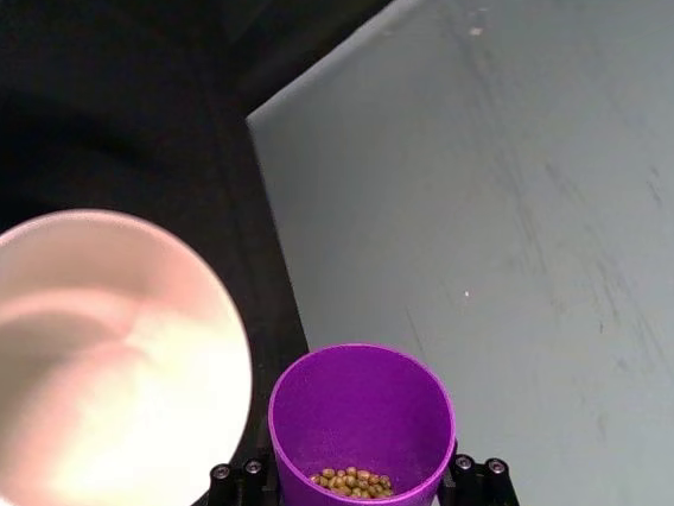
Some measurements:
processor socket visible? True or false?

false

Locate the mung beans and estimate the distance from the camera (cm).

column 353, row 482, 15.6 cm

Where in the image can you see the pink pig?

There isn't a pink pig in this view.

